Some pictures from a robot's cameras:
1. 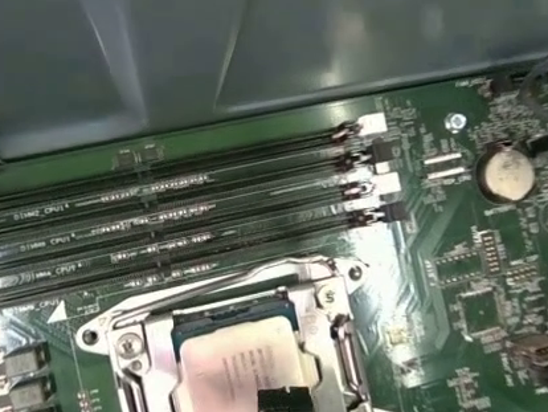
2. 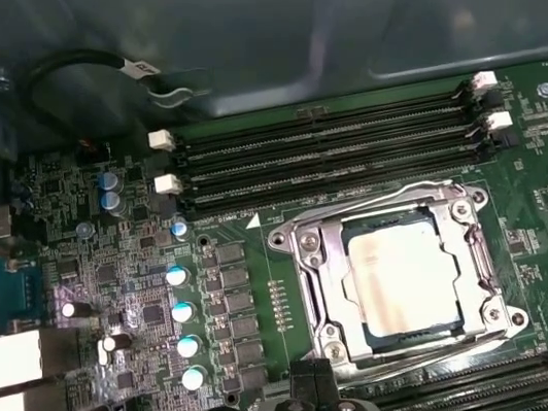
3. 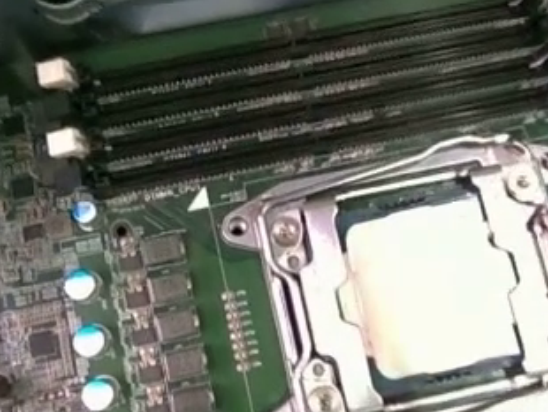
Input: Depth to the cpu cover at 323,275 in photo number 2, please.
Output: 17.1 centimeters
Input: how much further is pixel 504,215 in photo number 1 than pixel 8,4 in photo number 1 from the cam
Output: 12.4 centimeters
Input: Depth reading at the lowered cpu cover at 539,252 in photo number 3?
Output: 19.9 centimeters
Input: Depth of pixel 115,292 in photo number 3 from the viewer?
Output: 19.4 centimeters
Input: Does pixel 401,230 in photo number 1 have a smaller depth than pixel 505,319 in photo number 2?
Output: No
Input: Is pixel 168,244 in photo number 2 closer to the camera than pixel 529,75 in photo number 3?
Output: Yes
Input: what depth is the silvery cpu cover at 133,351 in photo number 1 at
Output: 17.0 centimeters
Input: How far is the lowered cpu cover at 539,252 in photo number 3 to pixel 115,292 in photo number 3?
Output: 11.9 centimeters
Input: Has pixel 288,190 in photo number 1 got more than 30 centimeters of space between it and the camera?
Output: No
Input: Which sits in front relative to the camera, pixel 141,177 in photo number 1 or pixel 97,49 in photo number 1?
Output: Pixel 97,49 in photo number 1
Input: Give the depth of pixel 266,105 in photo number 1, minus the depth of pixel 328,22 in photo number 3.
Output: -3.0 centimeters
